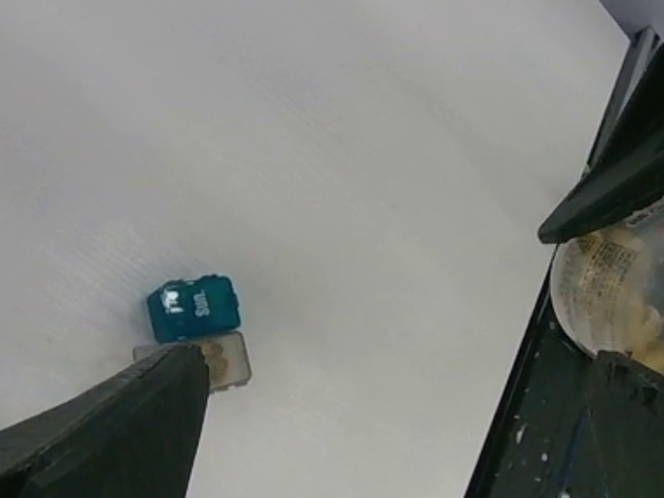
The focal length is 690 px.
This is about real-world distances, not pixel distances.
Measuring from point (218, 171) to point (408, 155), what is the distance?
14.4 cm

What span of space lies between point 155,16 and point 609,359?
0.350 meters

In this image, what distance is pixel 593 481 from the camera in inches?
19.18

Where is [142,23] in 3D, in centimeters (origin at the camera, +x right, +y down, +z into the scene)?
(-10.4, -12.5, 39.8)

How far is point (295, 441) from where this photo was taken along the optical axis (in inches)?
14.86

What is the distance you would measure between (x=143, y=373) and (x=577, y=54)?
0.605 meters

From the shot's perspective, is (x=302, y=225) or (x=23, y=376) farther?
(x=302, y=225)

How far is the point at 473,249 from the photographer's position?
19.24 inches

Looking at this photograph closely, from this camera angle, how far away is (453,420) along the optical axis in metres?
0.439

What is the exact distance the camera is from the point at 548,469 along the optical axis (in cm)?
46.9

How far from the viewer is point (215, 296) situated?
0.352 m

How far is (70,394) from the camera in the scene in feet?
1.073

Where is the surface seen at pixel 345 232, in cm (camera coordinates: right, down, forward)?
(1.0, -1.0, 43.3)

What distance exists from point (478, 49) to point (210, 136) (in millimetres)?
260

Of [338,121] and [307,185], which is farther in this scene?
[338,121]

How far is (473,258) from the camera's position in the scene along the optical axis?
487 millimetres

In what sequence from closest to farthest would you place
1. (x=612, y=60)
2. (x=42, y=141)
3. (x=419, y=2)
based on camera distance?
(x=42, y=141)
(x=419, y=2)
(x=612, y=60)

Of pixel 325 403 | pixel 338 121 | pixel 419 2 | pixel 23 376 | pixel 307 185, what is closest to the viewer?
pixel 23 376

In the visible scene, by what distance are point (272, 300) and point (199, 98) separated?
0.123 m

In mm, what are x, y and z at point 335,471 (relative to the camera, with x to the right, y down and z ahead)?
(2, 126, 385)

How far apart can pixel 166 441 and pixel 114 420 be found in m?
0.024

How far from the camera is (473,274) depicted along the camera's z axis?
0.482 meters
